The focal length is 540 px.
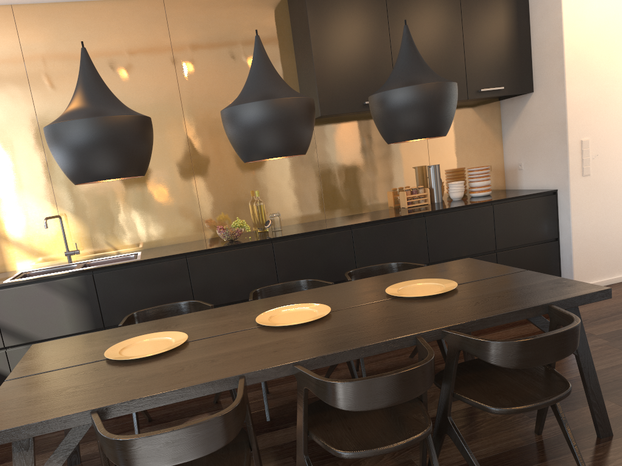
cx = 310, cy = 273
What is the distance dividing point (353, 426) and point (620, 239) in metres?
3.81

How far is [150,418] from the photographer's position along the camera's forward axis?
321cm

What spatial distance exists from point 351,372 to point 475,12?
10.4ft

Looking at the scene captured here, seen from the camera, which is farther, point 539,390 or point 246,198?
point 246,198

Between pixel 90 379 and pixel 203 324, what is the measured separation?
0.67 meters

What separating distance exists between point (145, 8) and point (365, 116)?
197 cm

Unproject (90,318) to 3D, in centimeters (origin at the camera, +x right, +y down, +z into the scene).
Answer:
(-151, 31, 368)

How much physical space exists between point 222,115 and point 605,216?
373 centimetres

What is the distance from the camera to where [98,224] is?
4.26 m

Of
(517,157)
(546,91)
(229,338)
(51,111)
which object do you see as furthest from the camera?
(517,157)

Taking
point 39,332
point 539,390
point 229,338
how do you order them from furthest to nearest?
point 39,332
point 229,338
point 539,390

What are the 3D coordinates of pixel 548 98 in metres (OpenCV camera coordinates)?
(1.99, -1.47, 4.50)

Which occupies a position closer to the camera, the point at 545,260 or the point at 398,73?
the point at 398,73

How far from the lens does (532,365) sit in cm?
190

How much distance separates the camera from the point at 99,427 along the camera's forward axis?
1.63 metres

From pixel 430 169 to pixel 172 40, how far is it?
242 centimetres

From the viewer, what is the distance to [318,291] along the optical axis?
2.97 meters

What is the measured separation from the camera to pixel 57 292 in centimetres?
359

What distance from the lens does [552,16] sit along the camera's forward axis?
14.1ft

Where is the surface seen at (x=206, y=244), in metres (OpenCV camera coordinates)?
(-0.80, -0.22, 4.09)

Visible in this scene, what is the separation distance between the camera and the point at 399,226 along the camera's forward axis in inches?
167

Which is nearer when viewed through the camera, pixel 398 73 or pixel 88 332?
pixel 398 73

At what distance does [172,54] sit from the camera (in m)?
4.25
